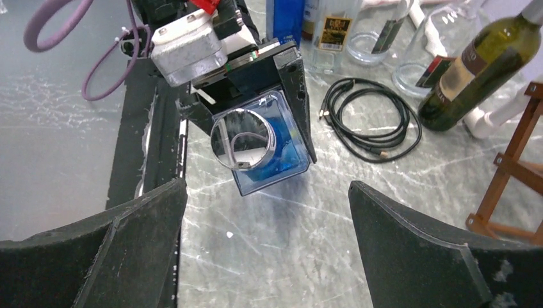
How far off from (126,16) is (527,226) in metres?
0.877

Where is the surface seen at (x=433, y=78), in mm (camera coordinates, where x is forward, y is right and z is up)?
(501, 286, 134)

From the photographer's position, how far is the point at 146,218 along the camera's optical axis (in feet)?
0.346

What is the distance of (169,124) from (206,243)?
22.6 cm

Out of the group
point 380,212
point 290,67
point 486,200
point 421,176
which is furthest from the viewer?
point 421,176

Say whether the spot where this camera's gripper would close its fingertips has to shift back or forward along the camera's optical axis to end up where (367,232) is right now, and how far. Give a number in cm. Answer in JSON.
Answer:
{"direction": "back", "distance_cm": 3.1}

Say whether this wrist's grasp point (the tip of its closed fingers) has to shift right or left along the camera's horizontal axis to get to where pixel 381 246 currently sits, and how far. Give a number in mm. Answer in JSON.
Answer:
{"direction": "right", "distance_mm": 44}

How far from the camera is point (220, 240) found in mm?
420

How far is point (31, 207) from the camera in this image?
42.9 centimetres

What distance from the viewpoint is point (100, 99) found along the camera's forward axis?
52.1 centimetres

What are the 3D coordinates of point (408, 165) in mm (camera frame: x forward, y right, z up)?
(488, 233, -23)

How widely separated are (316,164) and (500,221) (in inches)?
12.32

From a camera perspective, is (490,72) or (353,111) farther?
(353,111)

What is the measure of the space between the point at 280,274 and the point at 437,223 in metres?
0.354

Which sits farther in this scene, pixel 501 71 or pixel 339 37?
pixel 339 37

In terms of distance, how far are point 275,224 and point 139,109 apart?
0.327m

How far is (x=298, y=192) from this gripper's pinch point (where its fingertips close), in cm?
31.6

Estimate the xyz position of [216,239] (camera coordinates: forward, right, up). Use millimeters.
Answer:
(421, -92, -131)

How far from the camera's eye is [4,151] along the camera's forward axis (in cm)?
46.9

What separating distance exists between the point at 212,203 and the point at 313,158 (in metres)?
0.219

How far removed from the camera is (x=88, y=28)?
0.601 m

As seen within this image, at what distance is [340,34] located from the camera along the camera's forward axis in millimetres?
481

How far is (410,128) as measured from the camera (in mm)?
523

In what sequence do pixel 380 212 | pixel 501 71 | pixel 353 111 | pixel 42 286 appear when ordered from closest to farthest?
pixel 42 286, pixel 380 212, pixel 501 71, pixel 353 111

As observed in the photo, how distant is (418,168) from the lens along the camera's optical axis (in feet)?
1.598

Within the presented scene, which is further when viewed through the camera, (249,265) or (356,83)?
(356,83)

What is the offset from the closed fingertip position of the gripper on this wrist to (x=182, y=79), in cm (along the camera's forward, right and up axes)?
(2.8, -5.4, 6.5)
